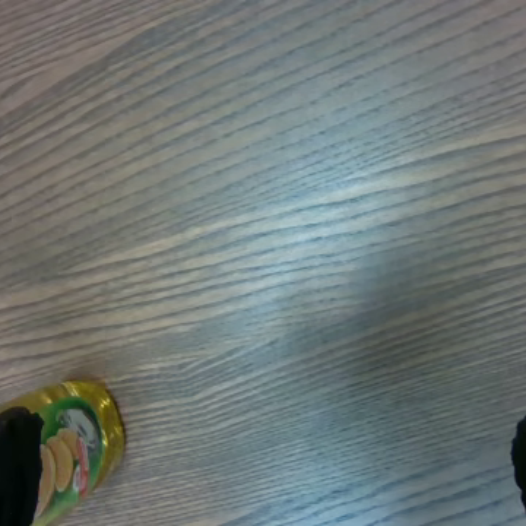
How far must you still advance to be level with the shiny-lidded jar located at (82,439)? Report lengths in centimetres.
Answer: The shiny-lidded jar located at (82,439) is 11.1 cm ahead.
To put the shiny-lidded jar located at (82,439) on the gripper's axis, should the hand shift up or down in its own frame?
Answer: In the gripper frame, pointing straight at the shiny-lidded jar located at (82,439) requires the gripper to move down.
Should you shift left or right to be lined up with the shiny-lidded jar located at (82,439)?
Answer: Pretty sure it's left.
